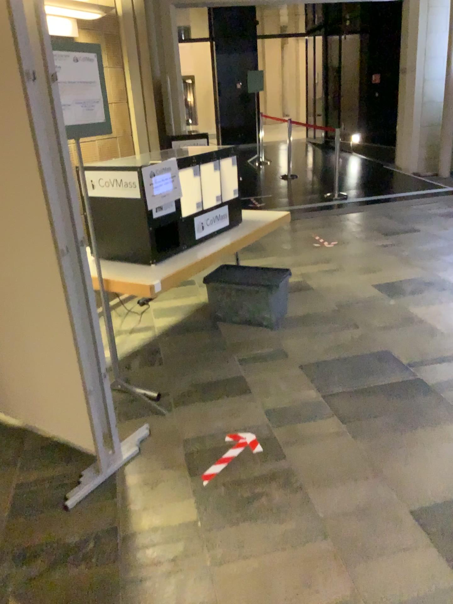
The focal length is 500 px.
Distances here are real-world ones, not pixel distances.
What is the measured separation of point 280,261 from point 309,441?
2787 millimetres

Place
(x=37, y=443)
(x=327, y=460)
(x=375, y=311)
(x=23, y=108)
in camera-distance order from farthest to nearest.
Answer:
(x=375, y=311)
(x=37, y=443)
(x=327, y=460)
(x=23, y=108)

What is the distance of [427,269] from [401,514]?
3.00 meters

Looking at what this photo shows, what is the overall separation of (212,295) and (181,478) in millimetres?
1714

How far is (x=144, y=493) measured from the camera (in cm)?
212

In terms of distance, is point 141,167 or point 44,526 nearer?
point 44,526

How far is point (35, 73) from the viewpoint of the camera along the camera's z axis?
176 centimetres

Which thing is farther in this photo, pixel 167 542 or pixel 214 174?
pixel 214 174

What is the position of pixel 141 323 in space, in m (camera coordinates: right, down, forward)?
(-0.64, 0.21, 3.82)

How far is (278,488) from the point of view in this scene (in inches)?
82.8

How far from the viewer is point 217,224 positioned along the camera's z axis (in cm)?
326

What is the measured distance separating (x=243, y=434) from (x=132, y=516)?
0.68 meters

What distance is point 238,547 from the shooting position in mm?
1838

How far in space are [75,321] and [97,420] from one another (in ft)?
1.53

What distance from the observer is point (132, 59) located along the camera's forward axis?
13.2 ft

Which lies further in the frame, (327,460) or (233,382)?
(233,382)

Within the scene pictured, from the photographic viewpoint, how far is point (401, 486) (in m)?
2.06

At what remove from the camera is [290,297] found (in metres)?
4.09

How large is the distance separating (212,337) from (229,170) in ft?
3.75

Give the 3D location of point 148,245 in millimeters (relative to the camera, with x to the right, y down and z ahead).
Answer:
(-419, -273, 2750)

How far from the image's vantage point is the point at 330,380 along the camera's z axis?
288 centimetres

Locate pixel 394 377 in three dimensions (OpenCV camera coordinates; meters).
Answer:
(0.95, 0.47, 2.86)

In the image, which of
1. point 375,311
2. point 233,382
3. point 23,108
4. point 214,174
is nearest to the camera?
point 23,108
